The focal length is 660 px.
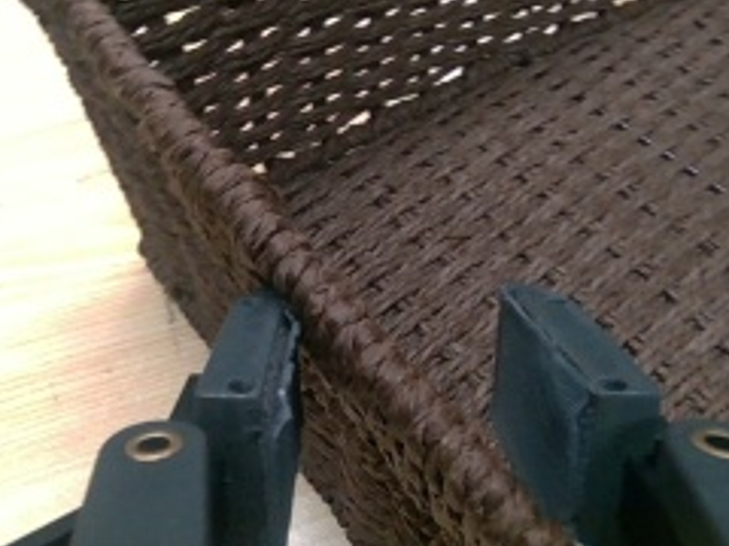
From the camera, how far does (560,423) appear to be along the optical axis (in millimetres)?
84

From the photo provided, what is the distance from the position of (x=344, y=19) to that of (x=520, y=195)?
3.55 inches

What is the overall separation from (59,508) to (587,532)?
0.166 meters

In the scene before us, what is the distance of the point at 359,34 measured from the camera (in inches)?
9.41

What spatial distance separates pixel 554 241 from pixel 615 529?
169 mm

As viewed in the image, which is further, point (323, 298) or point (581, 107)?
point (581, 107)

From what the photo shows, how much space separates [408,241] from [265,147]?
2.43 inches

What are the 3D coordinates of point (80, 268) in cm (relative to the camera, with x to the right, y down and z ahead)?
(-10.7, -0.2, 24.2)

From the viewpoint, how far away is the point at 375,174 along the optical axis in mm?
254

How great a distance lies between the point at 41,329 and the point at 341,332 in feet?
0.583

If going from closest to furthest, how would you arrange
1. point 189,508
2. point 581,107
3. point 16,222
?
point 189,508 < point 16,222 < point 581,107

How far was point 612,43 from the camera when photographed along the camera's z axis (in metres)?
0.305

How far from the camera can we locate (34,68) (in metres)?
0.312

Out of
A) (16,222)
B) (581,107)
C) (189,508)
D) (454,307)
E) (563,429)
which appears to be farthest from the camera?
(581,107)

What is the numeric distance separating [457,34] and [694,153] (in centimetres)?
10.4

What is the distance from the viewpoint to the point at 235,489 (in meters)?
0.075

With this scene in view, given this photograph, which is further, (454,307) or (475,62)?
(475,62)

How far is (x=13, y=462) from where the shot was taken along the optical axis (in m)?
0.198

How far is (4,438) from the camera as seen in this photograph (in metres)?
0.203

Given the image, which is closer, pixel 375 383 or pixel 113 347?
pixel 375 383

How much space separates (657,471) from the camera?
73mm

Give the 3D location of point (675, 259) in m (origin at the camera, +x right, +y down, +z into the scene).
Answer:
(0.108, -0.005, 0.236)

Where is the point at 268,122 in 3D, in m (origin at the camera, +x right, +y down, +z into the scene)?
(-0.034, -0.053, 0.234)
